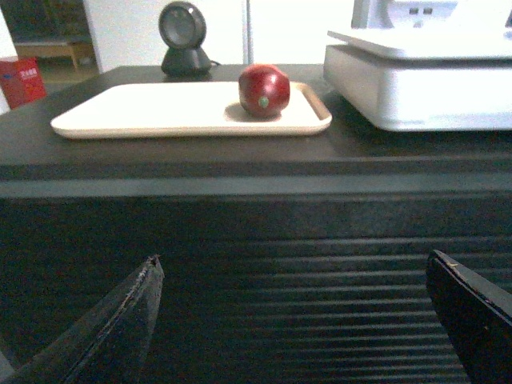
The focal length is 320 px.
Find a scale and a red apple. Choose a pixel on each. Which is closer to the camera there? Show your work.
Scale: at (416, 89), depth ≈ 28.1 cm
Red apple: at (264, 90), depth ≈ 35.3 cm
Compare the depths: 28.1 < 35.3
Closer to the camera: scale
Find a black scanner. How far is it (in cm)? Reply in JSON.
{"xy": [185, 38], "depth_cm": 64.6}
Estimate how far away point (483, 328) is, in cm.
7.6
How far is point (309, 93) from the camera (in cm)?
46.7
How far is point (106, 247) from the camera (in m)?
0.320
